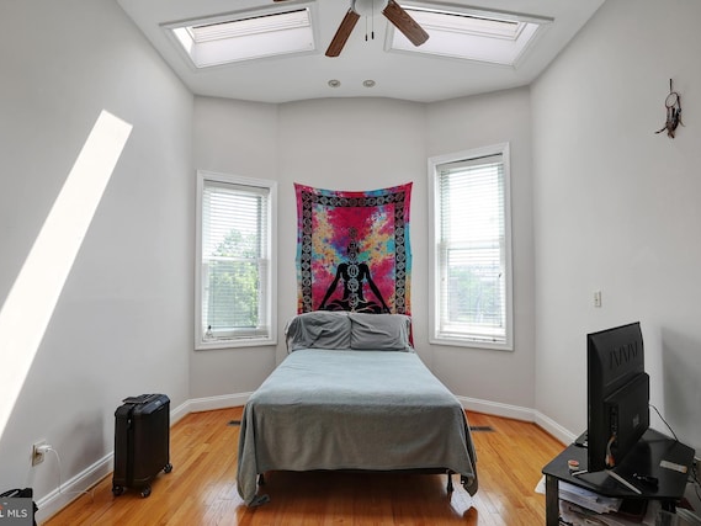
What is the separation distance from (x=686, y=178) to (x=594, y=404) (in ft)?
4.30

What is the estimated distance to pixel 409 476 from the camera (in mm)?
2569

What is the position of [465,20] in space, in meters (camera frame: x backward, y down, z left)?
(-3.21, -1.97, -0.93)

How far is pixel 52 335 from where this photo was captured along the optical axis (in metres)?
2.10

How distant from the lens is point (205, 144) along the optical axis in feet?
12.9

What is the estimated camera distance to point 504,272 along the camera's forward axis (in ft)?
12.3

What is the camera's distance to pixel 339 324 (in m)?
3.79

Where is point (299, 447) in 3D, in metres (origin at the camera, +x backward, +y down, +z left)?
(-2.21, 1.05, 0.29)

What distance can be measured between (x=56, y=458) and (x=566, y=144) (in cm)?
403

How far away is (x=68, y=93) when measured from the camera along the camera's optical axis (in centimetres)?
224

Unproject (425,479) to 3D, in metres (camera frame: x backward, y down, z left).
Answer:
(-2.51, 1.38, -0.48)

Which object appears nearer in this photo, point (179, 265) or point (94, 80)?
point (94, 80)

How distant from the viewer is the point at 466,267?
13.0ft

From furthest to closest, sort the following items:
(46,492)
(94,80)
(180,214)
(180,214)
(94,80)
(46,492)

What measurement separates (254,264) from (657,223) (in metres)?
3.34

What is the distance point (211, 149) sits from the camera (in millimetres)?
3954

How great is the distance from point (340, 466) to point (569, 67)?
3.32 m

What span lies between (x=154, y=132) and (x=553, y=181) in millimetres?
3346

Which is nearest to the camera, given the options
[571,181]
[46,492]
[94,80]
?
[46,492]

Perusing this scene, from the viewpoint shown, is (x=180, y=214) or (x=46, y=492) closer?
(x=46, y=492)

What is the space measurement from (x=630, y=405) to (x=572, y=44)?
2.72m

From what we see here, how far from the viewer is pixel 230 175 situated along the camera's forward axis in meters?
3.99

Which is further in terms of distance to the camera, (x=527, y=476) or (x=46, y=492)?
(x=527, y=476)
